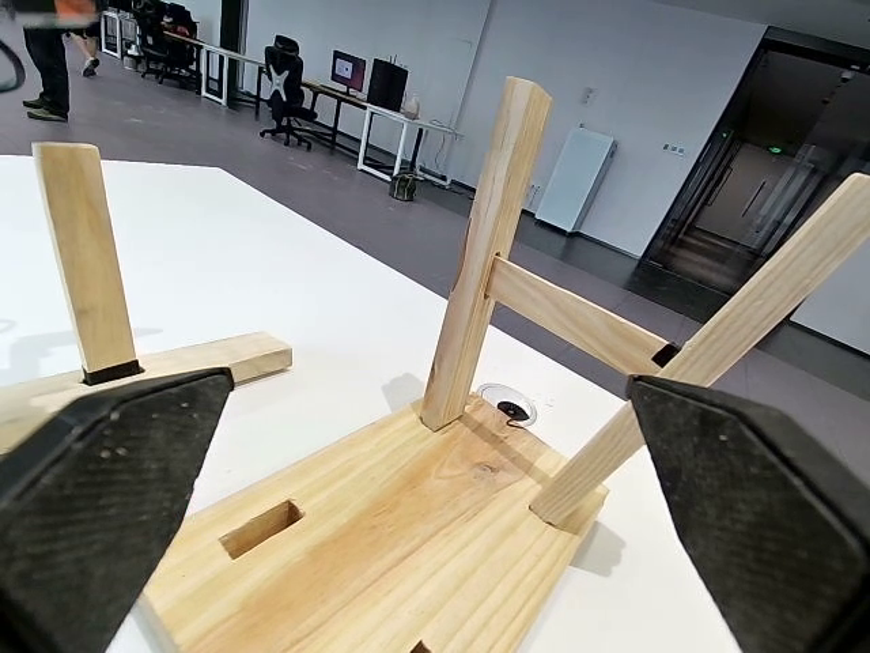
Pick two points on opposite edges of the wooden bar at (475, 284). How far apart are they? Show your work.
Physical size: about 21.0 cm
Edges: (436, 429), (531, 84)
Apparent size = sqrt((531 - 436)^2 + (429 - 84)^2) = 358 px
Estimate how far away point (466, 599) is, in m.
0.191
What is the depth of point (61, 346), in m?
0.276
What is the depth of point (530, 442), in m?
0.306
